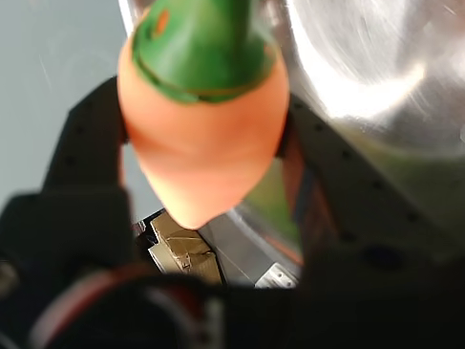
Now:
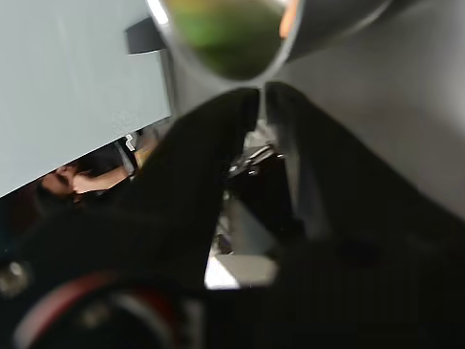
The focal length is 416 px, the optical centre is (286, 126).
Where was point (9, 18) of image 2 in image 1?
out of view
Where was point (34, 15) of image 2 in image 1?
[15, 103]
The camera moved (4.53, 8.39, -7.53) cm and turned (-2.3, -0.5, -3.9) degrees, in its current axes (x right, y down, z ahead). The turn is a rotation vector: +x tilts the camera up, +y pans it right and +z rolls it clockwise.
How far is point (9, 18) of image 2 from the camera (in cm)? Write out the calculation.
In image 1: out of view, so can't triangulate
Depth by eye ≈ 40.2 cm
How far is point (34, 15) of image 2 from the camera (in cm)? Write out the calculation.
In image 1: (15, 103)
Lens distortion: too large to triangulate
Depth by eye ≈ 42.5 cm
